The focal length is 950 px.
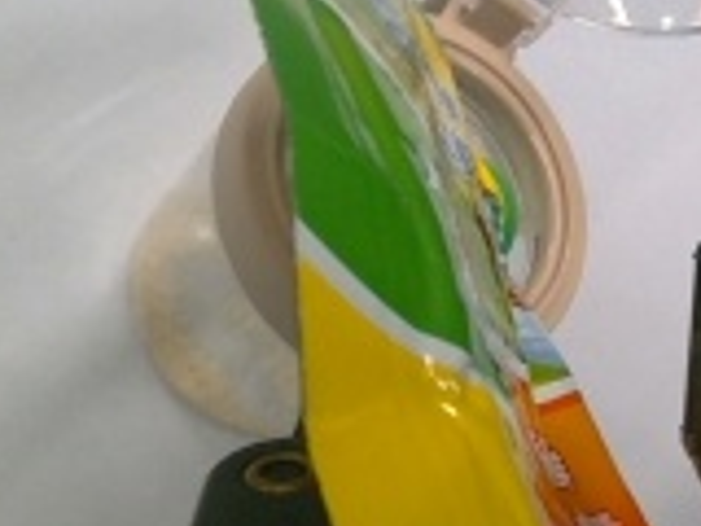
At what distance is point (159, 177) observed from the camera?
270 mm

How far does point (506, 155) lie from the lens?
0.21 m

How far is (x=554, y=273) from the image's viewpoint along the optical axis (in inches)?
7.93

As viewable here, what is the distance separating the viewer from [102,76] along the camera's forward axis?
27.2 cm

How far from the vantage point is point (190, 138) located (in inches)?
10.92

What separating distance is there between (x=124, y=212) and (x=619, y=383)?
0.17 m

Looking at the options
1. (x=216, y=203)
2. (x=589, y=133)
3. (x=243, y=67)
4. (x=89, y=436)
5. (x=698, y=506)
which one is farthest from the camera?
(x=589, y=133)

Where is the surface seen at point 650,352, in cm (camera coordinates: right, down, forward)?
(10.6, 3.2, 32.4)

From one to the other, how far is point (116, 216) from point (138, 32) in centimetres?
5.5

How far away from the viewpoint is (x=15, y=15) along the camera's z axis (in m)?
0.27

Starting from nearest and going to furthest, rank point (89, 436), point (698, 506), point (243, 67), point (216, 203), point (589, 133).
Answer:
point (216, 203) < point (89, 436) < point (243, 67) < point (698, 506) < point (589, 133)

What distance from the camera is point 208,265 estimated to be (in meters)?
0.27

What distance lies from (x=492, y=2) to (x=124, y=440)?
139 mm

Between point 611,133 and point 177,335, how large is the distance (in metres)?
0.18

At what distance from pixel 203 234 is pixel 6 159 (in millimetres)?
52

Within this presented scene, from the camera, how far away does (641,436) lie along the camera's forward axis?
0.31 metres

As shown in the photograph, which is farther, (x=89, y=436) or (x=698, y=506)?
(x=698, y=506)

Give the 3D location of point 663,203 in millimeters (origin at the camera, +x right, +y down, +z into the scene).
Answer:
(117, -22, 345)

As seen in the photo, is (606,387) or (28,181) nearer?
(28,181)

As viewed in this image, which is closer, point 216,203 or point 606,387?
point 216,203

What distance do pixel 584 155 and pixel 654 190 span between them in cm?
3.3

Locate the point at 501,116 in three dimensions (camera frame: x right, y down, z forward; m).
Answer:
(0.034, -0.033, 0.211)

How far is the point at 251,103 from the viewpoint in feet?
0.61
